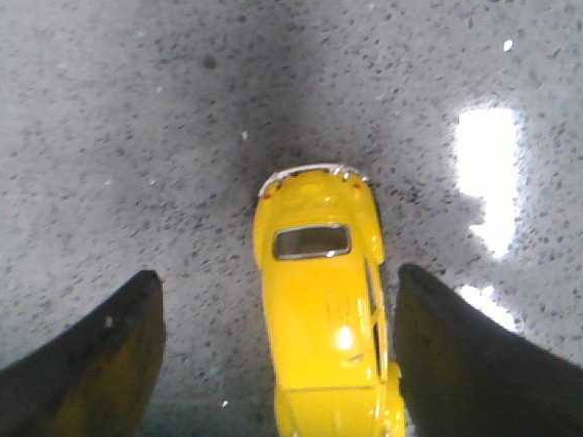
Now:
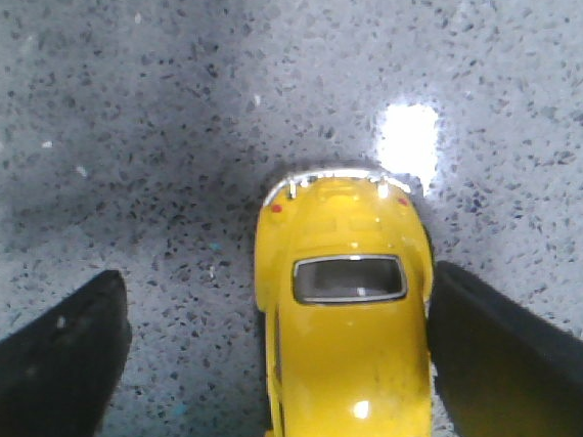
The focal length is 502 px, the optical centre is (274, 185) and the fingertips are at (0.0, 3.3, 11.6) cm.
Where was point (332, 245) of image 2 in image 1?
[301, 218]
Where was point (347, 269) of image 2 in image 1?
[310, 235]
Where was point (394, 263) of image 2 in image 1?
[343, 229]
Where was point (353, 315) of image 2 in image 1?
[312, 267]
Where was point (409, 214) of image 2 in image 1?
[361, 195]
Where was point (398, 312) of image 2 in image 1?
[342, 264]
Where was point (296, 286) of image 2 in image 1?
[274, 248]
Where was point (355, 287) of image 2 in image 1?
[315, 247]
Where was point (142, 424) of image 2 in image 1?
[189, 382]
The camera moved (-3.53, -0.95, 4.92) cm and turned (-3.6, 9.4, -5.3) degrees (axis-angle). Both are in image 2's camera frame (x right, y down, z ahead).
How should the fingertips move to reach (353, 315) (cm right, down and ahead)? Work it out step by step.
In image 1: (312, 267)
Lens distortion: small
With the camera's turn undone = (312, 267) rotated by (3.6, -9.4, 5.3) degrees = (223, 234)
Parallax in x = 223 - 353 = -130 px
Pixels from centre = 223 - 274 = -51 px
Depth = (focal length × move right - pixels from centre × move ahead) / parallax = (502 × (-3.53) - (-51) × 4.92) / (-130) = (-1772.06 - (-250.92)) / (-130) = -1521.14 / (-130) = 11.7 cm
Right of the camera = (x - centre x) × depth / focal length = (353 - 274) × 11.7 / 502 = 1.8 cm
Down from the camera = (y - centre y) × depth / focal length = (315 - 185) × 11.7 / 502 = 3.0 cm
From the fingertips = (right, down, depth) - fingertips = (1.8, 3.0, 11.7) - (0.0, 3.3, 11.6) = (1.8, -0.3, 0.1) cm
Is that point where the fingertips would close? yes
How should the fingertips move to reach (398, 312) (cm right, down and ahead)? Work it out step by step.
In image 1: (342, 264)
Lens distortion: small
With the camera's turn undone = (342, 264) rotated by (3.6, -9.4, 5.3) degrees = (253, 234)
Parallax in x = 253 - 398 = -145 px
Pixels from centre = 253 - 274 = -21 px
Depth = (focal length × move right - pixels from centre × move ahead) / parallax = (502 × (-3.53) - (-21) × 4.92) / (-145) = (-1772.06 - (-103.32)) / (-145) = -1668.74 / (-145) = 11.5 cm
Right of the camera = (x - centre x) × depth / focal length = (398 - 274) × 11.5 / 502 = 2.8 cm
Down from the camera = (y - centre y) × depth / focal length = (312 - 185) × 11.5 / 502 = 2.9 cm
From the fingertips = (right, down, depth) - fingertips = (2.8, 2.9, 11.5) - (0.0, 3.3, 11.6) = (2.8, -0.4, -0.1) cm
Is that point where the fingertips would close? maybe
